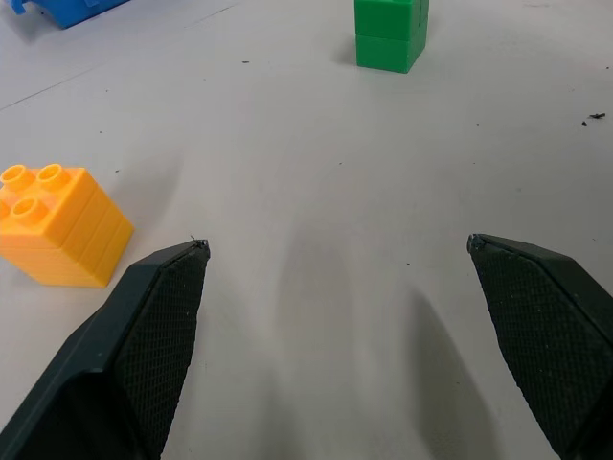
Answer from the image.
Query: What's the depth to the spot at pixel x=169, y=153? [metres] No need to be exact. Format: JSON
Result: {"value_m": 0.20}
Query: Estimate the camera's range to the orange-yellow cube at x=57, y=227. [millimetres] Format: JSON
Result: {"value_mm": 128}
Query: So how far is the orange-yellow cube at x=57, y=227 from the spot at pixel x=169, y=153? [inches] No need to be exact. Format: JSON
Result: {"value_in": 3}
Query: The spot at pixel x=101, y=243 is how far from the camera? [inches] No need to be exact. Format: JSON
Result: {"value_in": 6}
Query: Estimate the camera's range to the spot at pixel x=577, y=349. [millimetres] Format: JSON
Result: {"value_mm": 62}
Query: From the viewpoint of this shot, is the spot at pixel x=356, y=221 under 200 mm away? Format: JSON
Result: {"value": true}
